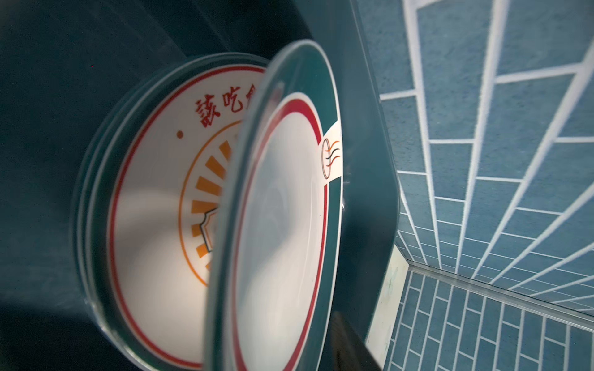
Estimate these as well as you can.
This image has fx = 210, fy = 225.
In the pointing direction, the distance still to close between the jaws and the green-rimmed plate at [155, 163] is 29 mm.
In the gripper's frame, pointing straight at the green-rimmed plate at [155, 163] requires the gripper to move up.
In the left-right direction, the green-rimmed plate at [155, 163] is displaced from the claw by 58 mm left.
